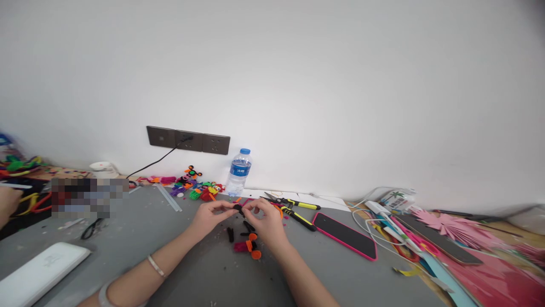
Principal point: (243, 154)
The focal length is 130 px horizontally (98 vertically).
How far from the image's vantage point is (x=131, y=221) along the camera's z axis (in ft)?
1.111

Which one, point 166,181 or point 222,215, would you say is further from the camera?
point 166,181

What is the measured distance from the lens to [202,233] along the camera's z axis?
283mm

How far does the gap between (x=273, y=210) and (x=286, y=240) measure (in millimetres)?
73

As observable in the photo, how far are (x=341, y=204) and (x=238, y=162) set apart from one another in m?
0.457

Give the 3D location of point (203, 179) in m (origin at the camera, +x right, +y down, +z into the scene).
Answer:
(-0.156, 0.128, 0.517)

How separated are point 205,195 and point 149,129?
0.319m

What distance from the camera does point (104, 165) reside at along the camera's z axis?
0.479 m

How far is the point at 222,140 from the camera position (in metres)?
0.414

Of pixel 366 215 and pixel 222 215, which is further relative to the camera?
pixel 366 215

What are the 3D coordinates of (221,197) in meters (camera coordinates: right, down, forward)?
(-0.079, 0.204, 0.477)

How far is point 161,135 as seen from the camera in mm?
414

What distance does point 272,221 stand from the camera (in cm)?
27.6

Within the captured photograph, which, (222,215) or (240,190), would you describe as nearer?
(222,215)

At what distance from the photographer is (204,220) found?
0.949 ft

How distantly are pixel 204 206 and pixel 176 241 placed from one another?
0.312ft

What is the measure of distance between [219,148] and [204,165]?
0.117m

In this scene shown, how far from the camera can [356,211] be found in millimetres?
477

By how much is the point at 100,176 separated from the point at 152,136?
0.922 ft

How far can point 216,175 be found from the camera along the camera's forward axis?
504 millimetres

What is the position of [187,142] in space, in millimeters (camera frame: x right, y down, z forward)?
(-181, -50, 426)
